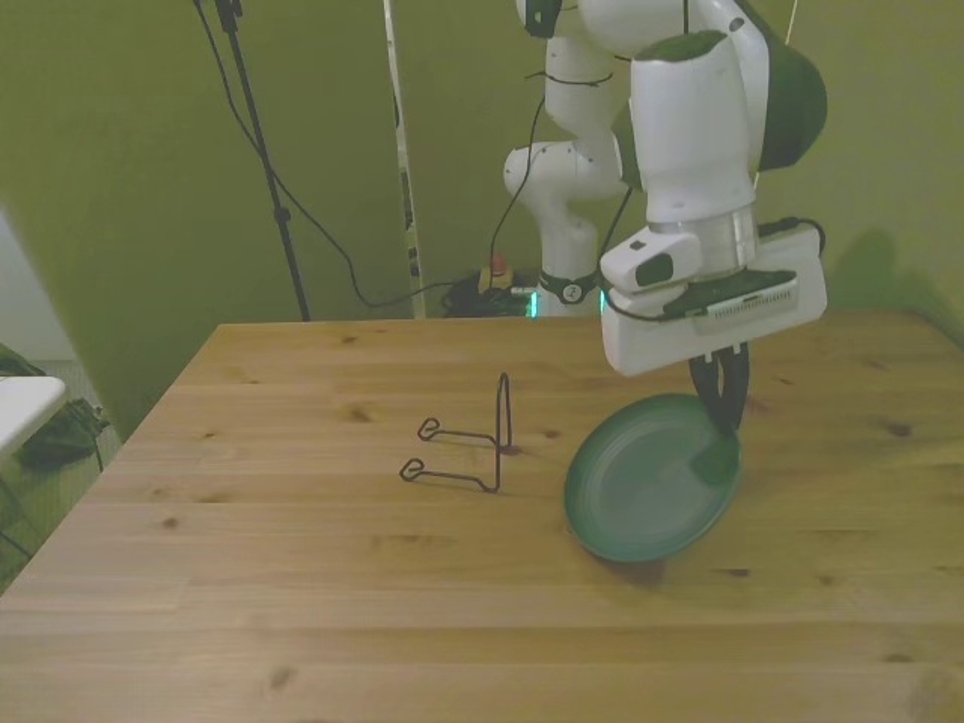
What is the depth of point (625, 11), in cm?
61.8
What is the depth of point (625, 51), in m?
0.661
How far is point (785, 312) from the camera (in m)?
0.512
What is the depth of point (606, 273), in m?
0.501
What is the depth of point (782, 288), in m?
0.505
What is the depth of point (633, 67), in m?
0.451
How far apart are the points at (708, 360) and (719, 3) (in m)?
0.353
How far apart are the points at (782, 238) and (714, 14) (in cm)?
24.7
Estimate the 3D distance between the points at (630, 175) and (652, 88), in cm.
9.0
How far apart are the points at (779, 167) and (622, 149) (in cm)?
15.0
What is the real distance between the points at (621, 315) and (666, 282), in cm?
4.4
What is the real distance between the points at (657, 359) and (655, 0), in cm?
38.1
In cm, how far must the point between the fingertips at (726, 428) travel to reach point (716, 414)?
3.1
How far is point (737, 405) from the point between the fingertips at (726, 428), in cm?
3.1
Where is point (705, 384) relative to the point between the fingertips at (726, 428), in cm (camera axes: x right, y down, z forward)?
-3.3, -4.4, -3.2
